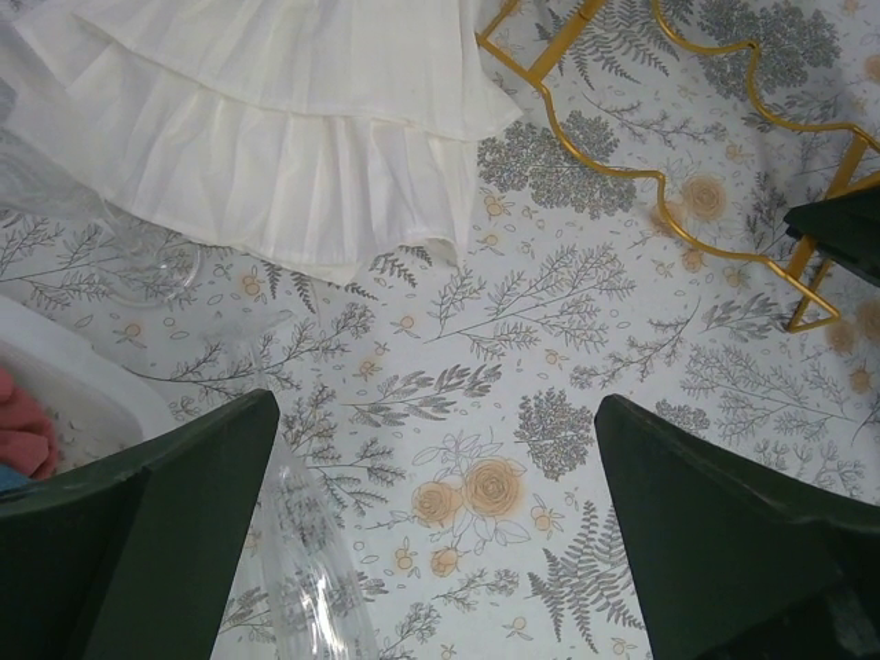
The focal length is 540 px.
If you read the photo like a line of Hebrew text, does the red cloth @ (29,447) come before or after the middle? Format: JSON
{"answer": "after"}
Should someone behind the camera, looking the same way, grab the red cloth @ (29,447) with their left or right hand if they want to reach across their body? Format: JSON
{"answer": "right"}
